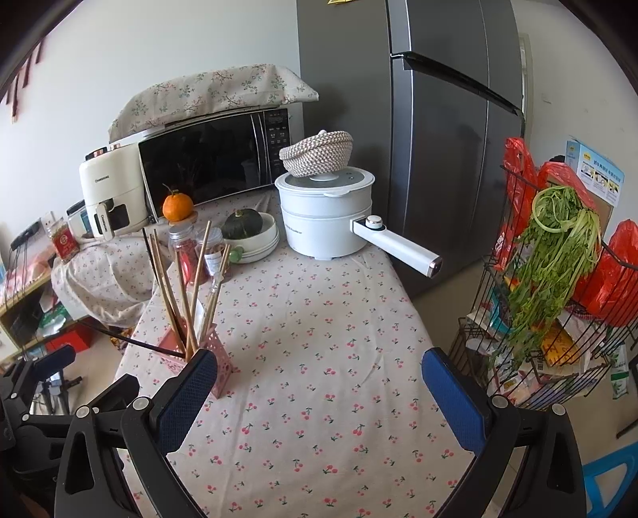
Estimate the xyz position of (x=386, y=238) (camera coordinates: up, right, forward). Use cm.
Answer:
(7.9, 12.5, 45.4)

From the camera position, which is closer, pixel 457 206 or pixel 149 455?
pixel 149 455

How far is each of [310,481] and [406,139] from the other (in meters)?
0.674

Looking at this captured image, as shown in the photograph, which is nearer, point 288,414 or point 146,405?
point 146,405

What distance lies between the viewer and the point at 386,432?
0.265 meters

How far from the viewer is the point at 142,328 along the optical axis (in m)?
0.419

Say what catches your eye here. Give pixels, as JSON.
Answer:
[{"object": "basket", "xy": [221, 371]}]

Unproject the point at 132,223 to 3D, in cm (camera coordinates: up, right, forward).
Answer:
(17.7, -59.1, 58.8)

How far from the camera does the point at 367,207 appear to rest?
533mm

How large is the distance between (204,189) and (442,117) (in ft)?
2.245

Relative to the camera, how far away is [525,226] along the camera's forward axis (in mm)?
278

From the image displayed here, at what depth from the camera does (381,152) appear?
589mm

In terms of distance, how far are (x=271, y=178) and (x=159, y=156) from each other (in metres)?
0.346

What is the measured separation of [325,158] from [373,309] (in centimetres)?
32.3

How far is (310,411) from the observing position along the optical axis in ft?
0.988

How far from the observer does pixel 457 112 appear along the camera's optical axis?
0.490 metres

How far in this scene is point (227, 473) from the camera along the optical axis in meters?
0.223
